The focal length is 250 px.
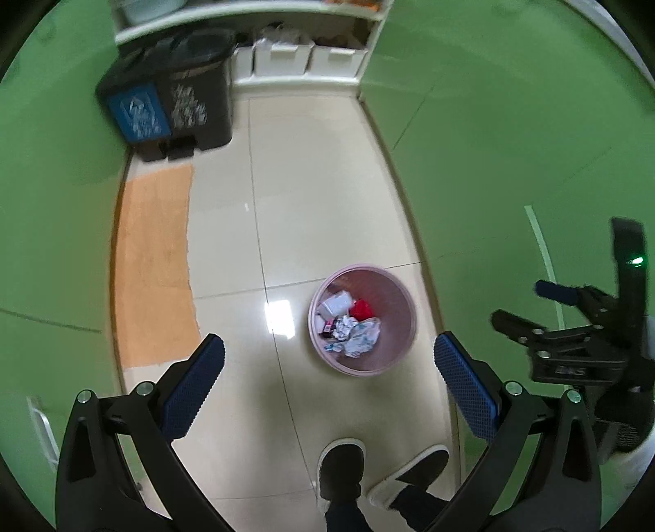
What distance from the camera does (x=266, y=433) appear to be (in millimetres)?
527

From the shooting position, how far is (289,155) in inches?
30.50

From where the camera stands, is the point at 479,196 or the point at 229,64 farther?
the point at 229,64

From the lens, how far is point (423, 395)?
62.8cm

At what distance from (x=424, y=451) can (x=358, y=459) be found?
24.4 centimetres

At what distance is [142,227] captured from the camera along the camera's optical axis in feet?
2.004

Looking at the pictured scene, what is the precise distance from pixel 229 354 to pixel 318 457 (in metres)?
0.369

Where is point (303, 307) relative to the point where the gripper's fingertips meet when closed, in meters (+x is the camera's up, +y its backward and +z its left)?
(-0.074, -0.513, 0.061)

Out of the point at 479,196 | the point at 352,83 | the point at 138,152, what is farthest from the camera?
the point at 352,83

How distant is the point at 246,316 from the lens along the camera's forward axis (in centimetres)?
60.9

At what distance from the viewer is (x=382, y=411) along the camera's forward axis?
597 millimetres

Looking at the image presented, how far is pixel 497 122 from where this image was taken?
0.351 m

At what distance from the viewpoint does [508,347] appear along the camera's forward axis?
418 millimetres

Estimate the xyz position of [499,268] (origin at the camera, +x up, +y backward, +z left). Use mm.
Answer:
(-6, -436, -361)

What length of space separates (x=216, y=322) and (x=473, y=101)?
0.805 meters

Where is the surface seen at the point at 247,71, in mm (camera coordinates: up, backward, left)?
(736, -711, 301)

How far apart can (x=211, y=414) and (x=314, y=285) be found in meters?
0.449

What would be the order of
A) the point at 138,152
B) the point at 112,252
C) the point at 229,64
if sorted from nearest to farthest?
the point at 229,64, the point at 112,252, the point at 138,152

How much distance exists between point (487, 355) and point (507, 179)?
0.397 metres

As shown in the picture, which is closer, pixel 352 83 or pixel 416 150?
pixel 416 150

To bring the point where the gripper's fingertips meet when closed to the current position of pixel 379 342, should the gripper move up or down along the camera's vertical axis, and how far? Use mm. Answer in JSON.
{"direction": "down", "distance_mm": 137}

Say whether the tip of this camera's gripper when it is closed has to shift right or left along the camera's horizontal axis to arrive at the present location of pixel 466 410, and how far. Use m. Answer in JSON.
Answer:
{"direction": "right", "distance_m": 0.054}

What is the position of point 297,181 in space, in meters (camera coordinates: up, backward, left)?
(0.261, -0.749, 0.093)

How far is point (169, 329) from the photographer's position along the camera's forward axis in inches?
21.77

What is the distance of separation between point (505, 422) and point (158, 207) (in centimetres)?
85.4

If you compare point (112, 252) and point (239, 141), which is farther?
point (239, 141)

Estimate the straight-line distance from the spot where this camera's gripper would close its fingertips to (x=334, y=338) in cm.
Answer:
45.9
